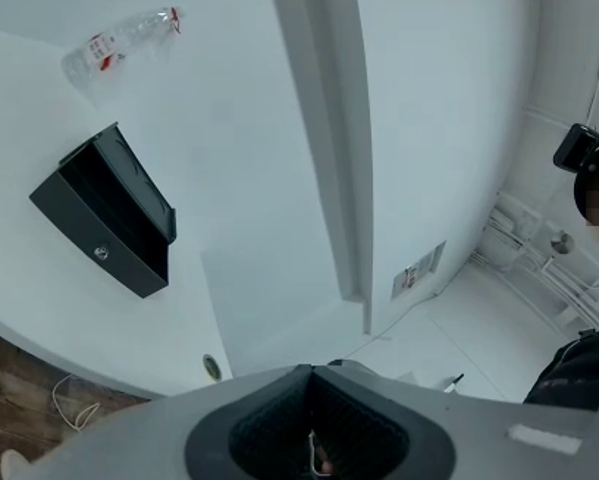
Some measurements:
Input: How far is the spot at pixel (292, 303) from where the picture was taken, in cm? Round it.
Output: 128 cm
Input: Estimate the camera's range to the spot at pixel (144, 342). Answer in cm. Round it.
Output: 28 cm
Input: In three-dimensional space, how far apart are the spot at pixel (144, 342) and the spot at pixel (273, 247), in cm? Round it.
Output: 72 cm
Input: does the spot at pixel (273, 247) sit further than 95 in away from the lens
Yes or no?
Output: no
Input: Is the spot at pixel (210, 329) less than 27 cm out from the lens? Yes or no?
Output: no
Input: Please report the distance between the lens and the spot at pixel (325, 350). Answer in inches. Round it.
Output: 77 in
